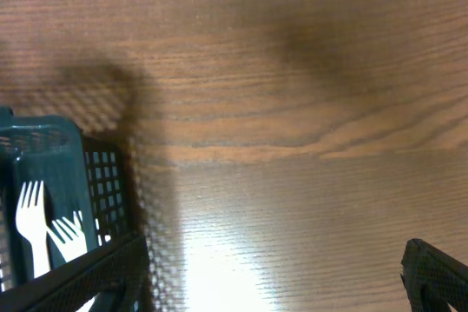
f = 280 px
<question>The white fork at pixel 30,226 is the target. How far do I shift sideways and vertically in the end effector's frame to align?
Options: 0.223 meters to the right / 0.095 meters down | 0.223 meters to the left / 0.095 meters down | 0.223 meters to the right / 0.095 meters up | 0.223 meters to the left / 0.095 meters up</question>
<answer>0.223 meters to the left / 0.095 meters down</answer>
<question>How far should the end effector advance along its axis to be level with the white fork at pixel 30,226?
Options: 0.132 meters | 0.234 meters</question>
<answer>0.132 meters</answer>
